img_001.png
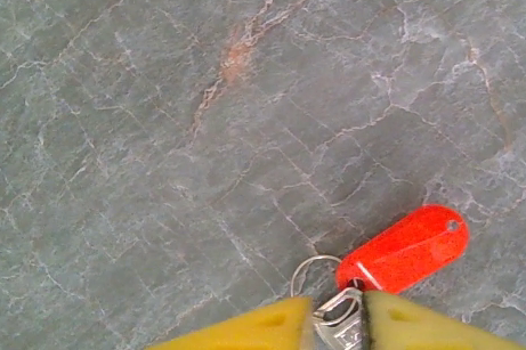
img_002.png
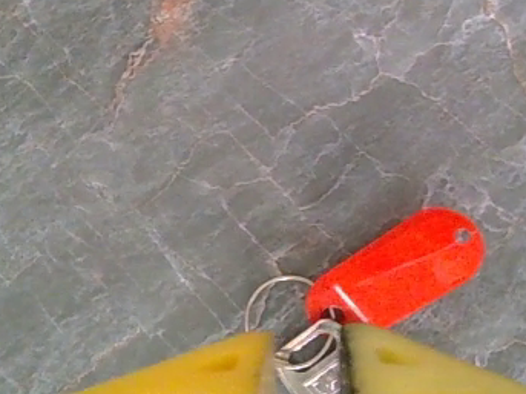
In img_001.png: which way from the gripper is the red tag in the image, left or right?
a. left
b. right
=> b
